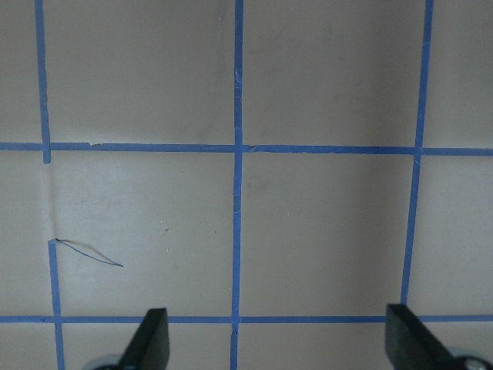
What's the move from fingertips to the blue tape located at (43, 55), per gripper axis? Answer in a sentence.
The blue tape located at (43, 55) is 264 millimeters left, 184 millimeters up and 300 millimeters forward.
